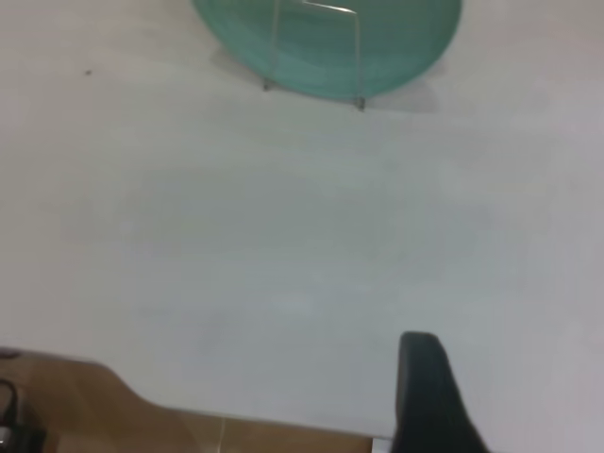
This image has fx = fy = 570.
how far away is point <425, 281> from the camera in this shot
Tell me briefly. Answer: 43.5 centimetres, roughly.
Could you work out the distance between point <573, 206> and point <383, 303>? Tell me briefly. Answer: 17.5 centimetres
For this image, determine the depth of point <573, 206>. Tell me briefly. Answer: Roughly 46.1 centimetres.
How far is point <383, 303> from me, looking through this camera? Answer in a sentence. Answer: Point <383, 303> sits about 42.8 centimetres away.
